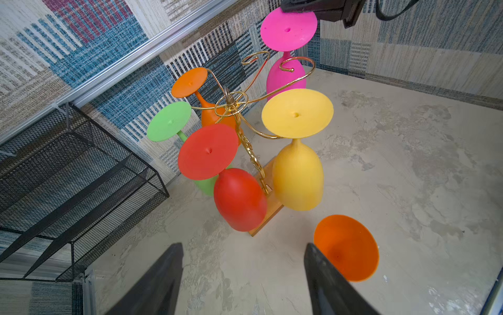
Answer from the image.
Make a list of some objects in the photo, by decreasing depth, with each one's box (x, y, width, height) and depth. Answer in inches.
orange cup: [172, 67, 64, 63]; 12.7 in
orange cup: [314, 215, 65, 67]; 11.9 in
yellow plastic goblet: [262, 89, 71, 122]; 8.0 in

